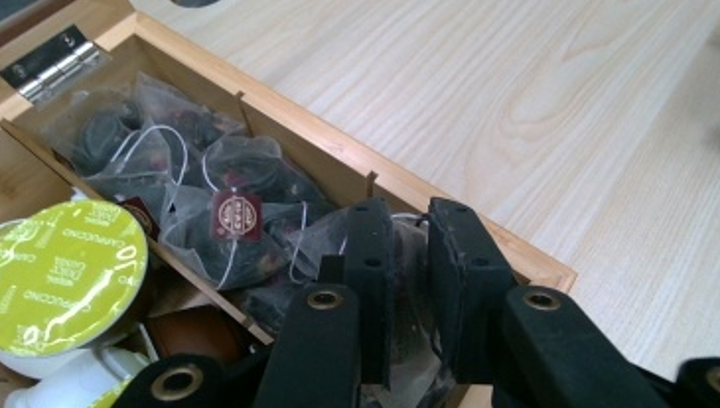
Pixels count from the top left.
Question: Less than 8cm between the lens and the white capsule near [58, 407]?
Answer: no

Question: Taking depth into account, what's the distance between the tea bag near [233, 229] and the white capsule near [58, 407]?
Answer: Looks like 8.2cm.

Question: Along the viewing direction, how far away is the tea bag near [233, 229]?
Answer: Roughly 17.2cm.

Question: Any idea how far the spot at [669, 58] is from the spot at [474, 249]?
Answer: Best guess: 31.2cm.

Question: Give an estimate of the distance between the spot at [659, 52] and the spot at [490, 12].
Answer: I get 12.3cm.

Question: How far away does the spot at [458, 324] sit from the point where this was shot?
Answer: 8.0cm from the camera.

